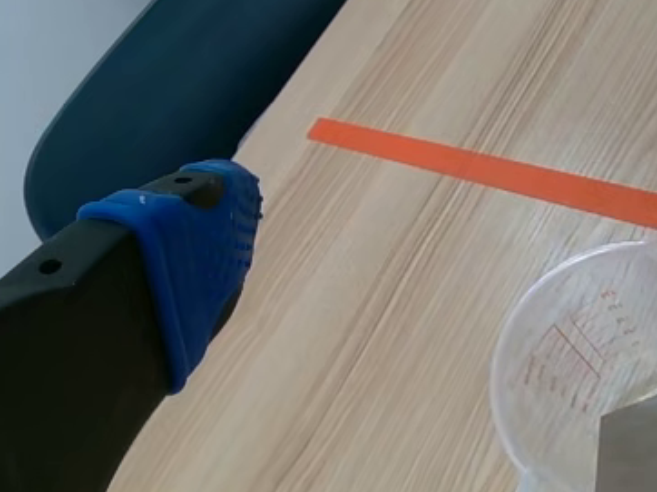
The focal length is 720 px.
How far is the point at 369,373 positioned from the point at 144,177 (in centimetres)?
31.1

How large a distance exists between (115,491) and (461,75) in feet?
1.106

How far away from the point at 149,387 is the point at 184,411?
36.0 centimetres

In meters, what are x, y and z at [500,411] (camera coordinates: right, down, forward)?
(0.057, 0.055, 0.237)

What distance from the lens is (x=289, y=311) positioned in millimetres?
445

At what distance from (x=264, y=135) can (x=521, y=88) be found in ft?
0.702

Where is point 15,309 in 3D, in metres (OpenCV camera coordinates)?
(-0.032, 0.006, 0.079)

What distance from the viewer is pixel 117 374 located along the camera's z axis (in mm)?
97

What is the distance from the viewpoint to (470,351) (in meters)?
0.357

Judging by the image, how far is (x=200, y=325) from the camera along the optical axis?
0.114 m

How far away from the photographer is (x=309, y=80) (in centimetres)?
56.6

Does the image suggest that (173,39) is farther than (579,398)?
Yes

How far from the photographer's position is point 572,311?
26.1 centimetres

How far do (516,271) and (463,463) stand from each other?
0.100 m

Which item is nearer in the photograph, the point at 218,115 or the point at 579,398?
the point at 579,398

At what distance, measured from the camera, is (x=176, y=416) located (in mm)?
452

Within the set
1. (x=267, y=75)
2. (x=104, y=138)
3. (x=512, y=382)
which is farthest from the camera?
(x=267, y=75)

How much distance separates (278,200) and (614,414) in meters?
0.287

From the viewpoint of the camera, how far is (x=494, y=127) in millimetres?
426

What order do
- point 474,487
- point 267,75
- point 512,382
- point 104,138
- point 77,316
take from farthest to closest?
1. point 267,75
2. point 104,138
3. point 474,487
4. point 512,382
5. point 77,316

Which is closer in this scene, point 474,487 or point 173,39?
point 474,487

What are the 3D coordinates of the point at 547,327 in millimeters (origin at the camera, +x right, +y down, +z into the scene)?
(82, 31, 263)

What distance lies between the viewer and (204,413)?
0.441 meters
